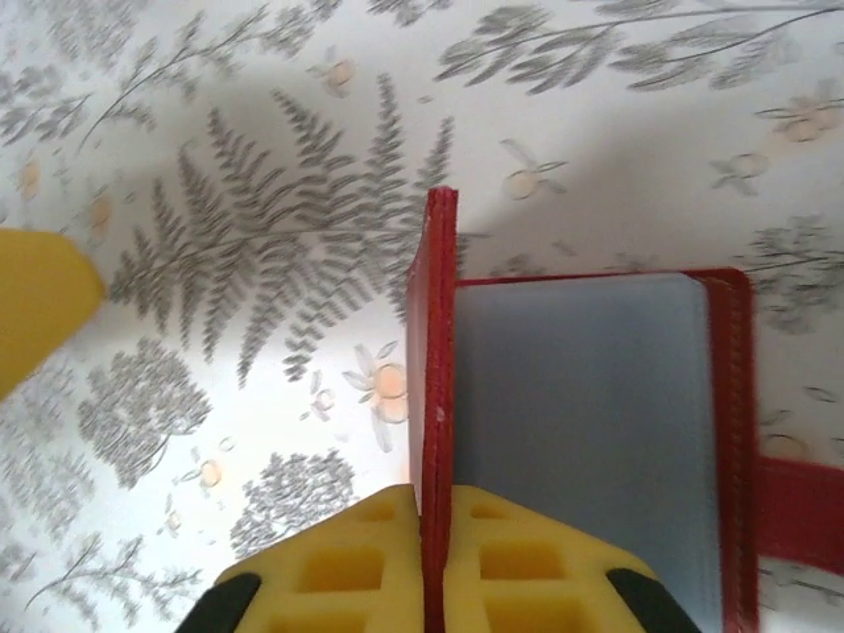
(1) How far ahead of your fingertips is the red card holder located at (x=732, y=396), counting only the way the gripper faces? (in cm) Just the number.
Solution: 2.6
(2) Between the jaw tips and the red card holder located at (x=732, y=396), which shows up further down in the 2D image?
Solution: the jaw tips
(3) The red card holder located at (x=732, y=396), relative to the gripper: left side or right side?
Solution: right
